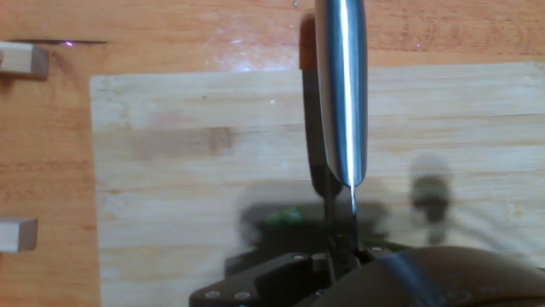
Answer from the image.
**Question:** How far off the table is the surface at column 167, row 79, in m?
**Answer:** approx. 0.016 metres

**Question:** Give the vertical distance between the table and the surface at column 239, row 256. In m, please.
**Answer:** approx. 0.016 metres

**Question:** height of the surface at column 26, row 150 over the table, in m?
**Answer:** approx. 0.000 metres

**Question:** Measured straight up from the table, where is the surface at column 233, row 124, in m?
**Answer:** approx. 0.016 metres

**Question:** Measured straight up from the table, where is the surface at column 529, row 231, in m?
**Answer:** approx. 0.015 metres

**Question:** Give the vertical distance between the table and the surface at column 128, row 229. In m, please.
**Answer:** approx. 0.016 metres

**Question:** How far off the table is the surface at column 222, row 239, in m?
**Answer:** approx. 0.016 metres

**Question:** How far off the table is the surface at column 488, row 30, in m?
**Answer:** approx. 0.000 metres

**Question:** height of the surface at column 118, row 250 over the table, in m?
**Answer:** approx. 0.015 metres

